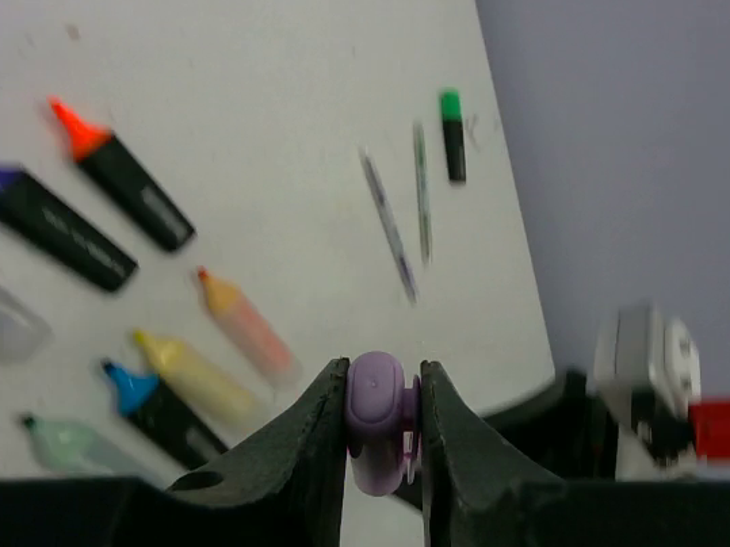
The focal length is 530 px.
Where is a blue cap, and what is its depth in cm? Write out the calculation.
Pixel: (136, 387)
Opposite edges: (119, 412), (130, 373)
Span in pixels = √((130 − 119)² + (412 − 373)²) = 41 px
Actual span ≈ 2.1 cm
Distance = focal length × actual span / span in pixels = 530 × 2.1 / 41 = 27.1 cm
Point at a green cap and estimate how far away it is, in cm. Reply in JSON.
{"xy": [451, 110], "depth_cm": 59.2}
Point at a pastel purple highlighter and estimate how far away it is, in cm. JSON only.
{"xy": [382, 408], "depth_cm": 12.2}
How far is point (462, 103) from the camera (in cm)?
63.7
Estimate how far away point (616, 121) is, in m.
0.686
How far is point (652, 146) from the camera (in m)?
0.670
